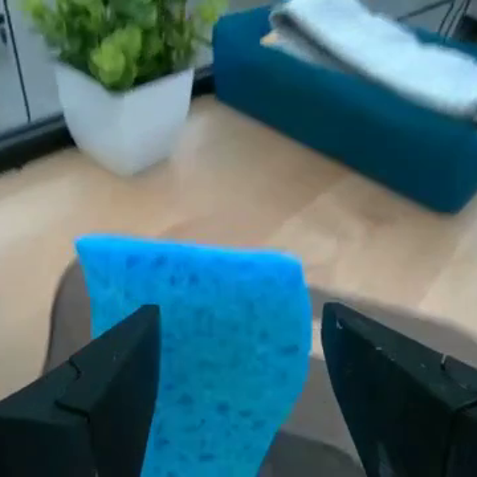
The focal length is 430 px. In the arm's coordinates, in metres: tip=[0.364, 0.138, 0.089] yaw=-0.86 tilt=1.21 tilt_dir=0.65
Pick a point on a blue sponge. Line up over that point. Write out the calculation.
Blue sponge: at (216, 325)
Going straight down, the gripper lands at: (225, 360)
Error right in the picture ~ -0.003 m
Error up in the picture ~ 0.007 m
Picture right, in the arm's axes = (cos(yaw), sin(yaw)) = (cos(-0.86), sin(-0.86)) = (0.652, -0.758)
Picture up, in the arm's axes = (-sin(yaw), cos(yaw)) = (0.758, 0.652)
Move = error right * picture right + error up * picture up = -0.003 * (0.652, -0.758) + 0.007 * (0.758, 0.652) = (0.003, 0.007) m
New position = tip + move = (0.364, 0.138) + (0.003, 0.007) = (0.367, 0.145) m
Length of the move = sqrt(0.003**2 + 0.007**2) = 0.008 m
Lined up before moving (within 0.02 m)? 0.008 < 0.02, so yes
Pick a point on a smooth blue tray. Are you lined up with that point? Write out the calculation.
Smooth blue tray: at (355, 126)
Going straight down, the gripper lands at: (225, 360)
Error right in the picture ~ 0.115 m
Error up in the picture ~ 0.228 m
Picture right, in the arm's axes = (cos(yaw), sin(yaw)) = (cos(-0.86), sin(-0.86)) = (0.652, -0.758)
Picture up, in the arm's axes = (-sin(yaw), cos(yaw)) = (0.758, 0.652)
Move = error right * picture right + error up * picture up = 0.115 * (0.652, -0.758) + 0.228 * (0.758, 0.652) = (0.248, 0.061) m
New position = tip + move = (0.364, 0.138) + (0.248, 0.061) = (0.612, 0.199) m
Length of the move = sqrt(0.248**2 + 0.061**2) = 0.255 m
Lined up (within 0.02 m)? 0.255 >= 0.02, so no
